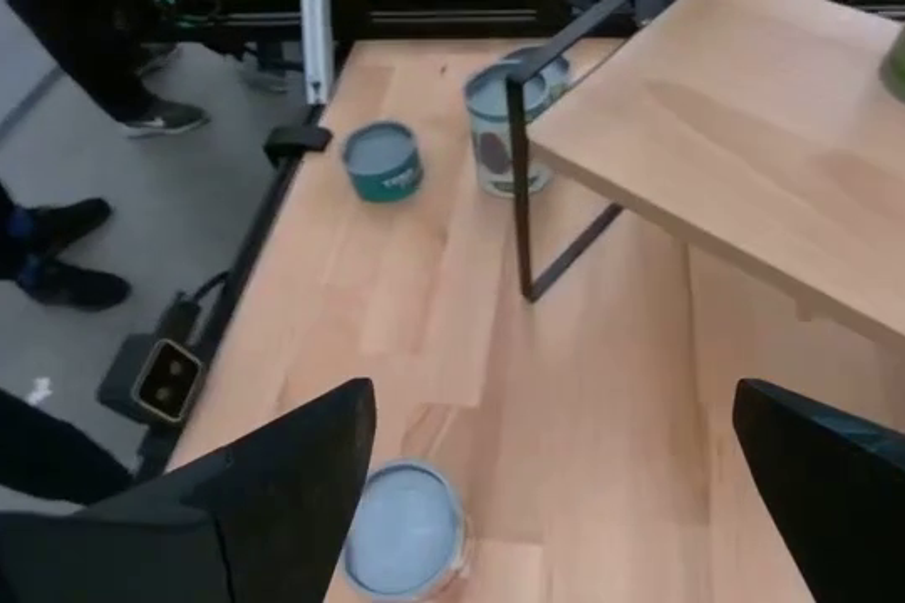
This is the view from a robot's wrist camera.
Do you know how far the fingertips are from the lone can at (399, 528)?
=> ~0.189 metres
